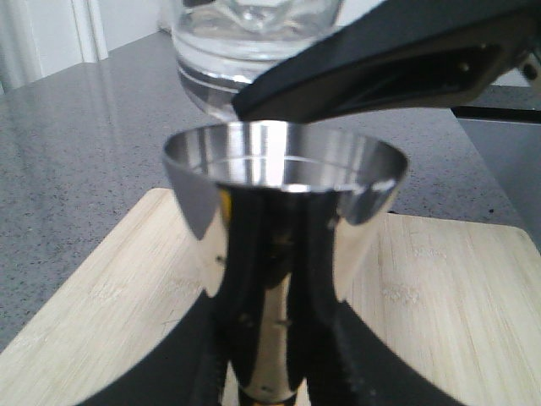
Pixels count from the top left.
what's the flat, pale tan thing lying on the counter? a wooden board
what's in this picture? a shiny metal cup held close to the camera by black gripper fingers, with a wooden board and something clear and glassy on a grey counter behind it.
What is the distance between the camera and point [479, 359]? ~0.20 m
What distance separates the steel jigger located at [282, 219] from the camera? ~0.06 m
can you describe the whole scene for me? a shiny metal cup that narrows toward the bottom is right up front, with dark gripper parts around it and reflected in it. behind it there's a light wooden board on a speckled grey countertop. a clear glass-like container is partly visible at the top, next to a black pointed finger.
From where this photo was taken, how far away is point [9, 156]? ~0.43 m
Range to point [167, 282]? ~0.24 m
